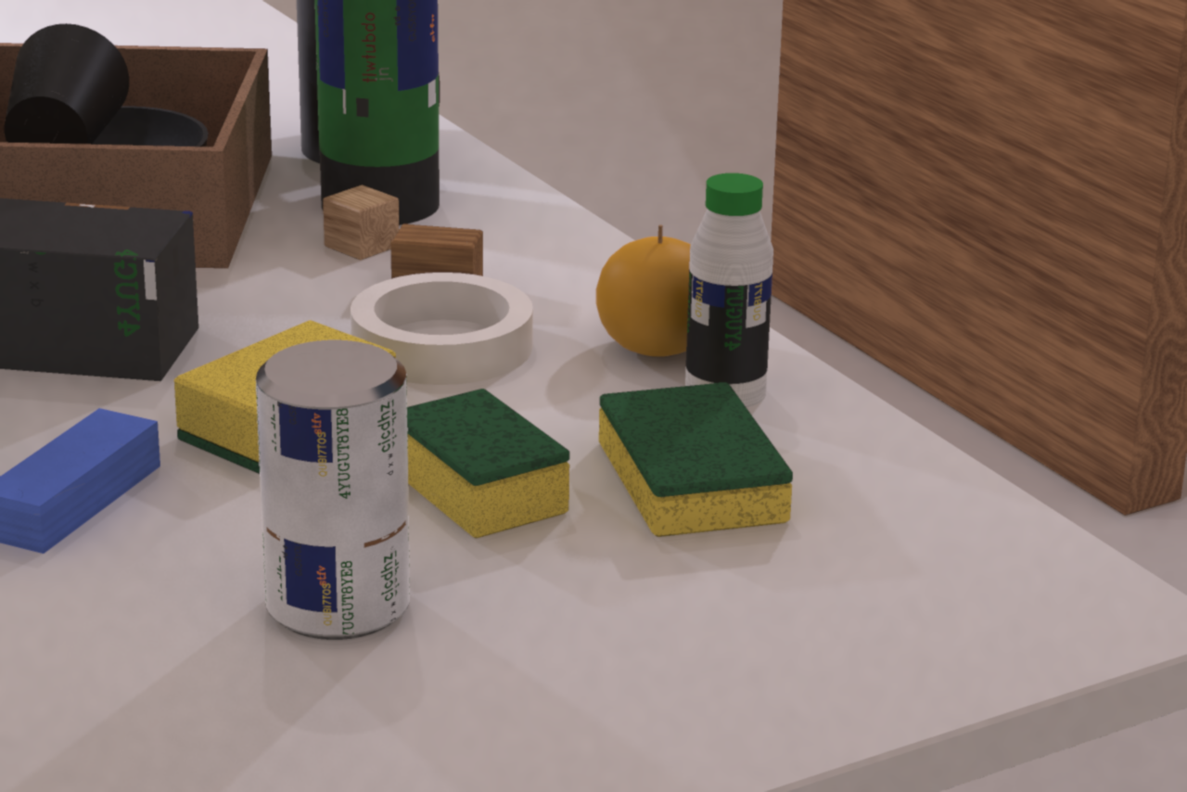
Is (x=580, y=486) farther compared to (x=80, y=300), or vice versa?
(x=80, y=300)

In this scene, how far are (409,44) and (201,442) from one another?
0.355 metres

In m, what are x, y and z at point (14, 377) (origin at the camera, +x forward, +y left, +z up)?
(1.390, 0.317, 0.010)

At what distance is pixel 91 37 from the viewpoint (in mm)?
1594

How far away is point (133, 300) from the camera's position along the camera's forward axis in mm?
1369

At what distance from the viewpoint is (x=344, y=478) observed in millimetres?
1106

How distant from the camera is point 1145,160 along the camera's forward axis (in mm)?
2466

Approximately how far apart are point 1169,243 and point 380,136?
3.750 ft

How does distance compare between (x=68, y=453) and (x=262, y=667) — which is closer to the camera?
(x=262, y=667)

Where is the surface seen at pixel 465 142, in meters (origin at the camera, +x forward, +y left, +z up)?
(1.747, 0.088, 0.174)

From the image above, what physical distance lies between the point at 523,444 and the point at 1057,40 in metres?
1.440

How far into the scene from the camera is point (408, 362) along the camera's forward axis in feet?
4.553

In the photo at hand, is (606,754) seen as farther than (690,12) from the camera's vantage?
No

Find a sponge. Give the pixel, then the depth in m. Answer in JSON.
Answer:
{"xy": [485, 464], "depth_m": 1.228}

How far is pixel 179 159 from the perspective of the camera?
1506 mm

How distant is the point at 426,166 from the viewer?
1.602m

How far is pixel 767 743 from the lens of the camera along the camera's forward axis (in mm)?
1074

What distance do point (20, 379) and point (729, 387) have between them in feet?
1.274
